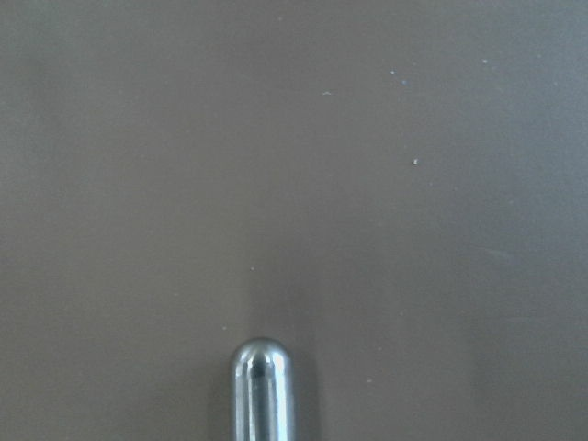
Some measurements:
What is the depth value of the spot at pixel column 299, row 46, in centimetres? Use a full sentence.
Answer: The range from the camera to the spot at pixel column 299, row 46 is 19.2 centimetres.
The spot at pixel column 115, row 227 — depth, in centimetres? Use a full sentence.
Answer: The spot at pixel column 115, row 227 has a depth from the camera of 18.0 centimetres.
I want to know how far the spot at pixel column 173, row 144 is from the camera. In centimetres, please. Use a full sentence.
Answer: The depth at the spot at pixel column 173, row 144 is 18.5 centimetres.
